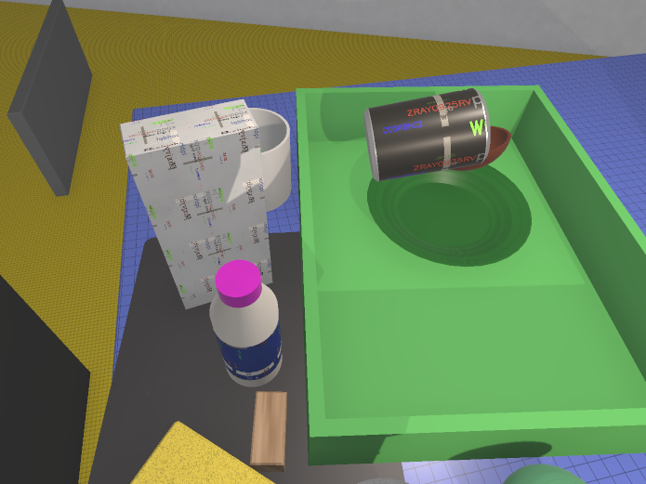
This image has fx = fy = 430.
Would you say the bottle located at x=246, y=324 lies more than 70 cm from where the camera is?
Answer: No.
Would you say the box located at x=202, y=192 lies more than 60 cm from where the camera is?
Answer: No.
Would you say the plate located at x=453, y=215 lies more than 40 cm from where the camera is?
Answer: Yes.
